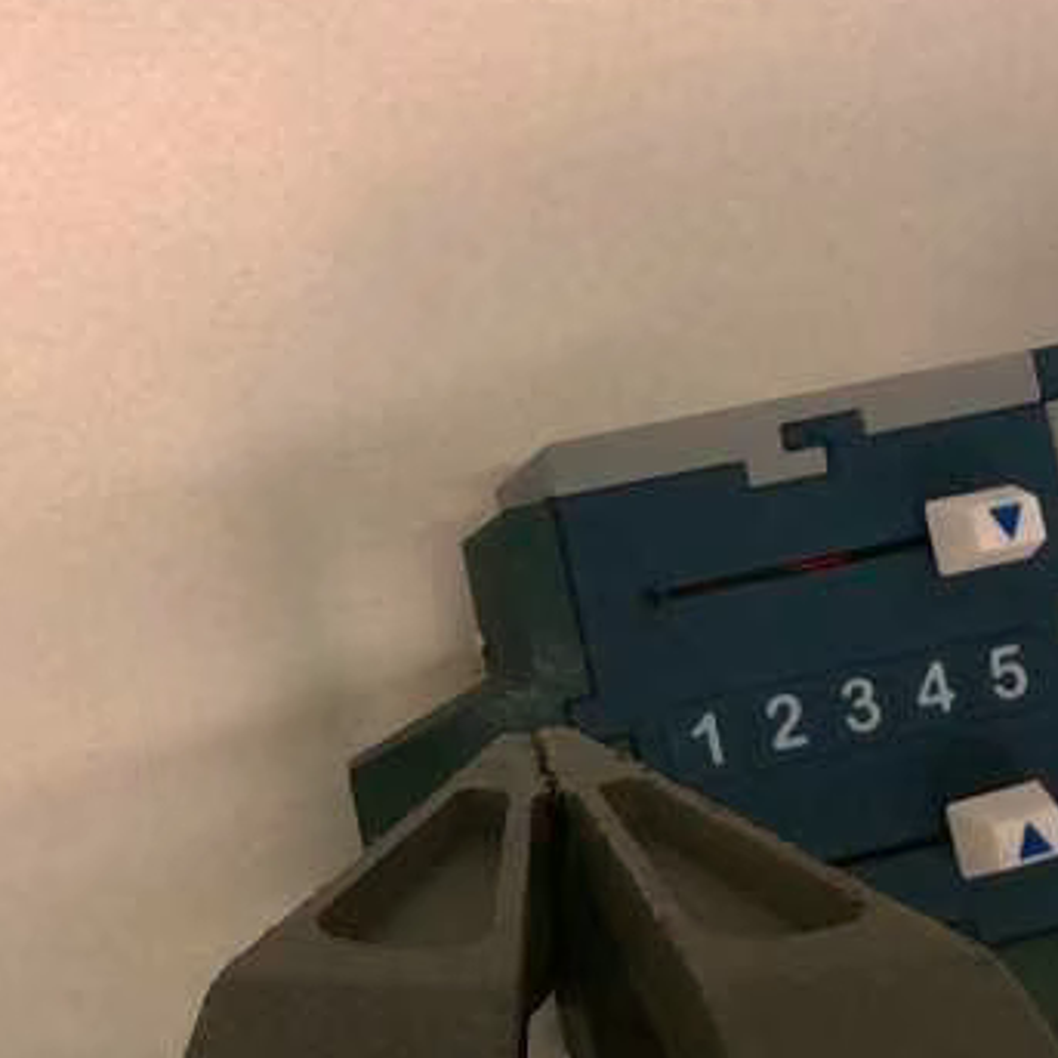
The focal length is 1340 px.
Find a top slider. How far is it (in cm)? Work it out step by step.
Location: (994, 529)
Edges: (929, 540), (1044, 517)
Apparent size = √((1044 − 929)² + (540 − 517)²) = 117 px
Physical size ≈ 2.0 cm
Depth = focal length × physical size ÷ apparent size = 1340 × 2.0 ÷ 117 = 22.9 cm
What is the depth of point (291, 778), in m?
0.327
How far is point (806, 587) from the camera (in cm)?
25.4
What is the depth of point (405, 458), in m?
0.336
